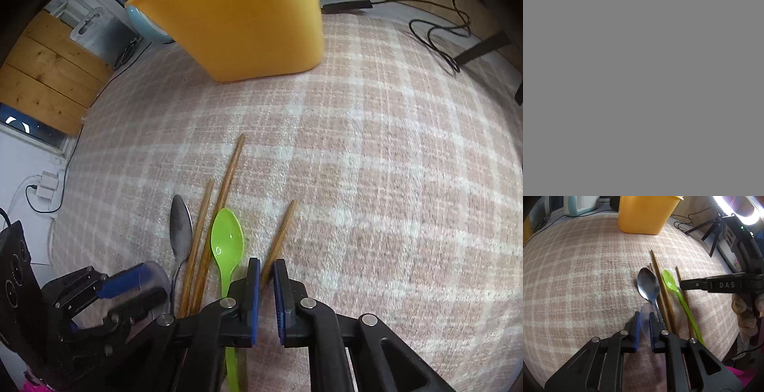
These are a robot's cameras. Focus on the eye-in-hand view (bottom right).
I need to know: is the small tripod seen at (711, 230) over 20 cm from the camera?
yes
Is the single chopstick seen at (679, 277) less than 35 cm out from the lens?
yes
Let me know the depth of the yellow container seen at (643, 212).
0.147 m
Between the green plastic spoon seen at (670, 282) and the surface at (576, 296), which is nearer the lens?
the surface at (576, 296)
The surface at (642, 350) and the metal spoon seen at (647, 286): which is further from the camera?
the metal spoon seen at (647, 286)
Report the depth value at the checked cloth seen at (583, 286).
0.120 m
